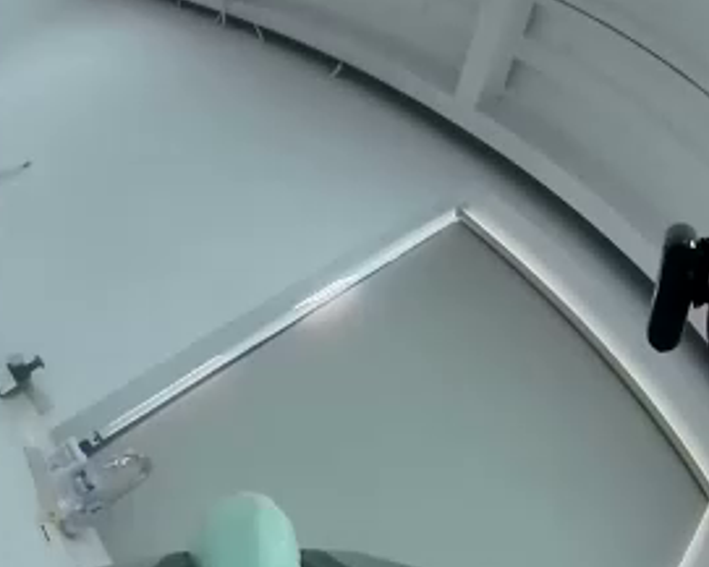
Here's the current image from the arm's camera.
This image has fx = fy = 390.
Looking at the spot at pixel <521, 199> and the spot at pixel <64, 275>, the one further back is the spot at pixel <521, 199>.
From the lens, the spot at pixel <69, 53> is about 6.7 ft away.
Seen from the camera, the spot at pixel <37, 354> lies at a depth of 2.8 ft.
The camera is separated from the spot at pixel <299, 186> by 4.7 ft.
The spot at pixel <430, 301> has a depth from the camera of 4.6 ft.
